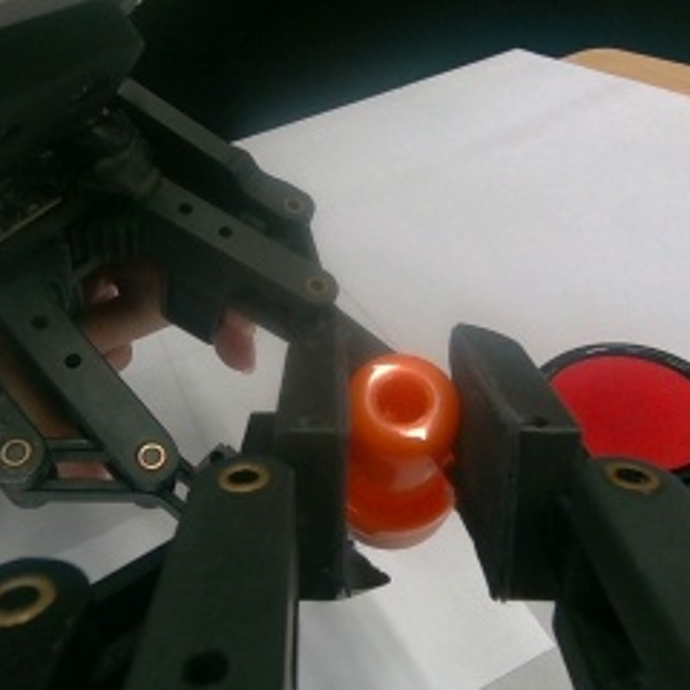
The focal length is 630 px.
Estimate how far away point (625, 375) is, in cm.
22.5
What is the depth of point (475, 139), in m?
0.43
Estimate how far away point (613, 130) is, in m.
0.41
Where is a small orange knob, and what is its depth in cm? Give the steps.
Location: (401, 392)
Endpoints: (400, 545), (407, 355)
Size in pixels = sqrt((407 - 400)^2 + (545 - 355)^2) = 190 px
True size: about 2.9 cm
Distance = focal length * true size / size in pixels = 630 * 2.9 / 190 = 9.6 cm
